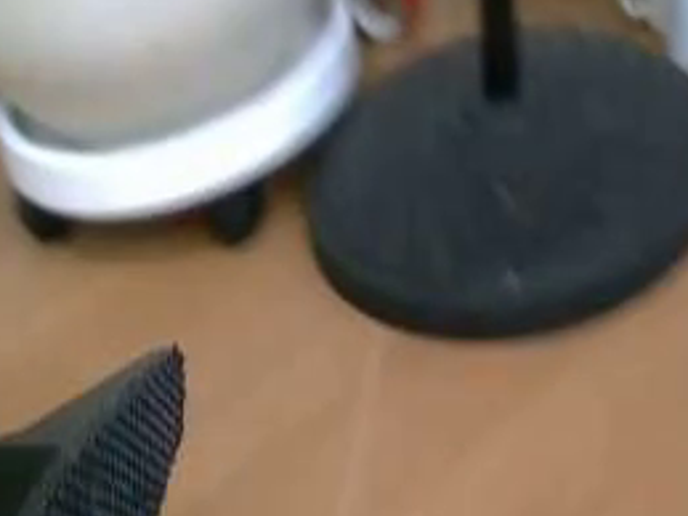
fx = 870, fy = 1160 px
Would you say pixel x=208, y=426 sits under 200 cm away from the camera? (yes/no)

Yes.

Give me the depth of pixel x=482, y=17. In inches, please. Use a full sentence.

Pixel x=482, y=17 has a depth from the camera of 32.7 in.

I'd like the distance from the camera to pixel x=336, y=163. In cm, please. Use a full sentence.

The camera is separated from pixel x=336, y=163 by 89.1 cm.

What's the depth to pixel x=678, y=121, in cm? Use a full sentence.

In this image, the depth of pixel x=678, y=121 is roughly 81.8 cm.

